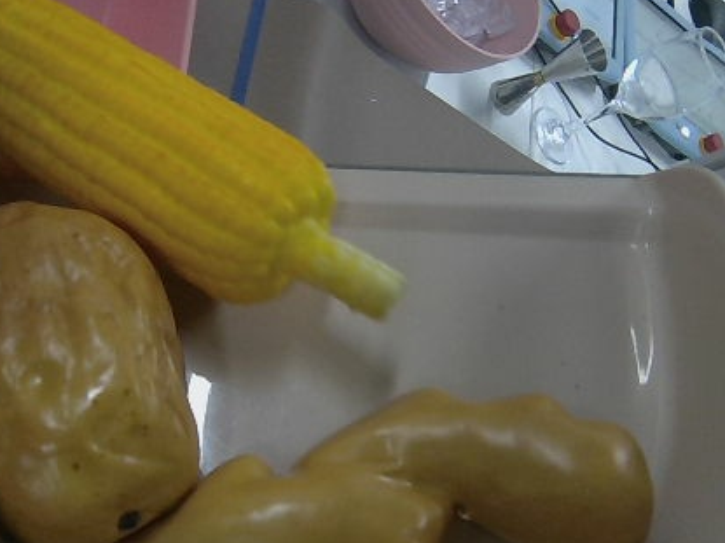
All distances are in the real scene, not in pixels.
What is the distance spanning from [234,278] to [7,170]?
69 millimetres

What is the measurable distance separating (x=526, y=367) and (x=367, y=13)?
505 millimetres

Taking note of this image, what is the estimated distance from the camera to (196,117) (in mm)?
197

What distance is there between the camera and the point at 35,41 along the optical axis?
195mm

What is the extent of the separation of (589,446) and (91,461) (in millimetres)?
116

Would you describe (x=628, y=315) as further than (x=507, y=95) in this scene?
No

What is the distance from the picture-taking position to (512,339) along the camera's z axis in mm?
250

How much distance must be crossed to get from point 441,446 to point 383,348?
0.173 feet

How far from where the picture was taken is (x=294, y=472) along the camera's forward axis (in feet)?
0.619

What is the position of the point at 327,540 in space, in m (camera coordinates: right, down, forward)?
(-0.008, 0.059, 0.176)

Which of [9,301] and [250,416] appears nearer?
[9,301]

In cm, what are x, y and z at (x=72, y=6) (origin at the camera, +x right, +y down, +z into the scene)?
(-16.5, -15.1, 46.0)

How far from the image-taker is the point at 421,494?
0.191 metres

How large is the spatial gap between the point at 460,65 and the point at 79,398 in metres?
0.595

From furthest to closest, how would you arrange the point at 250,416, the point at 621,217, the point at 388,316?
the point at 621,217 → the point at 388,316 → the point at 250,416

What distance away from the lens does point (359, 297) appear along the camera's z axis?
0.205m

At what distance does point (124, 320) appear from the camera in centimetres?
17.0

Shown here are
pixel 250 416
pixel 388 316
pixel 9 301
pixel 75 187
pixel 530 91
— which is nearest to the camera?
pixel 9 301

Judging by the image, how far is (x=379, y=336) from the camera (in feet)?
0.803

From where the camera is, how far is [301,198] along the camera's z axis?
7.77 inches

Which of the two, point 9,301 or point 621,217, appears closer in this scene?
point 9,301

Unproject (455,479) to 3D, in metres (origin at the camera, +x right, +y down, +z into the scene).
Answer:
(0.022, 0.050, 0.195)

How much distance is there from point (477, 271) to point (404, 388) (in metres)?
0.047
